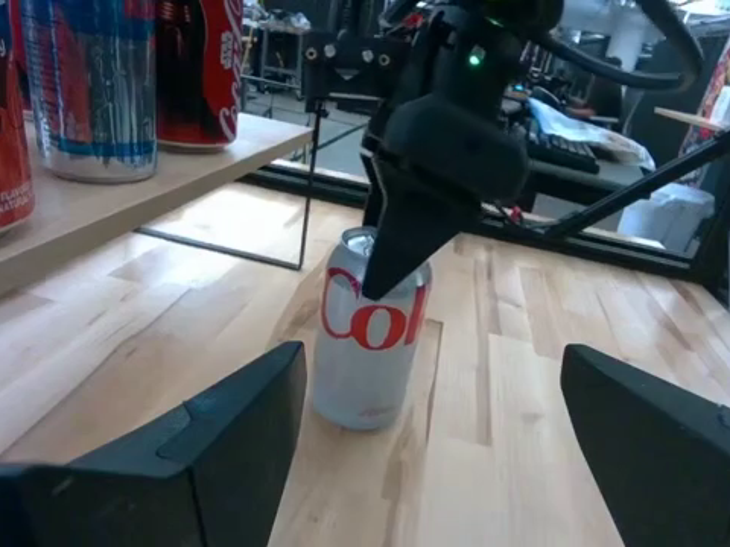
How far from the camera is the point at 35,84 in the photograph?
230 millimetres

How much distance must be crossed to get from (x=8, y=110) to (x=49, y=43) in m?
0.077

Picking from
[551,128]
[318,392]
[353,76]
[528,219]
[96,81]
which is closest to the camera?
[96,81]

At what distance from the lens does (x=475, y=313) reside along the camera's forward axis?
0.501 meters

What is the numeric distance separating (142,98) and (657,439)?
0.836 feet

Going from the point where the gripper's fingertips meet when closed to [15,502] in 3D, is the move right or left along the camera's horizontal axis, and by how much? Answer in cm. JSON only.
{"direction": "left", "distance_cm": 4.1}

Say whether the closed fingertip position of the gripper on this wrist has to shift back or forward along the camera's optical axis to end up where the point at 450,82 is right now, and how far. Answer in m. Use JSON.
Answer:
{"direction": "forward", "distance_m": 0.137}

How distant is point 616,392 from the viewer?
82 millimetres

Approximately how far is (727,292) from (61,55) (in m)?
0.765

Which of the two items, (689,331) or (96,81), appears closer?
(96,81)

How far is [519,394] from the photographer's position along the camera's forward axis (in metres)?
0.389

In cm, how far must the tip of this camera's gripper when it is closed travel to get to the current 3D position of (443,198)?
13.3

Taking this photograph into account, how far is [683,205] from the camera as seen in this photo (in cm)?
254.5

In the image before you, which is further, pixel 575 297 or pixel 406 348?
pixel 575 297

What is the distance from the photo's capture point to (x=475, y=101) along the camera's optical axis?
248 mm

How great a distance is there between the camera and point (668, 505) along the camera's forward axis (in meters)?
0.069

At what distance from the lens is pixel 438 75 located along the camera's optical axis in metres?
0.249

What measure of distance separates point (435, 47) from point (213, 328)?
0.278 m

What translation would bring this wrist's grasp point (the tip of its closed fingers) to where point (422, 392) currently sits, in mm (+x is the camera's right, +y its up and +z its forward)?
(28, -71, 265)

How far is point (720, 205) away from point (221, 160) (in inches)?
26.62

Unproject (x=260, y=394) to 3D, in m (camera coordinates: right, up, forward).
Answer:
(-0.017, -0.019, 0.080)

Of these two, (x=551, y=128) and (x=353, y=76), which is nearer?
(x=353, y=76)

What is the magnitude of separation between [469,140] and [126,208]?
0.501 feet

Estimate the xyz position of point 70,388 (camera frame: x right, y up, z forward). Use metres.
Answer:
(-0.191, -0.075, 0.327)

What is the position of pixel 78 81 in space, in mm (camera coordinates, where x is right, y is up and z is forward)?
(-127, 86, 225)

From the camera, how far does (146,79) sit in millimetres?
243

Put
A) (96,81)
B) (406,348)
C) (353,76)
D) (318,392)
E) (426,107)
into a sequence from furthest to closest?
1. (318,392)
2. (406,348)
3. (353,76)
4. (96,81)
5. (426,107)
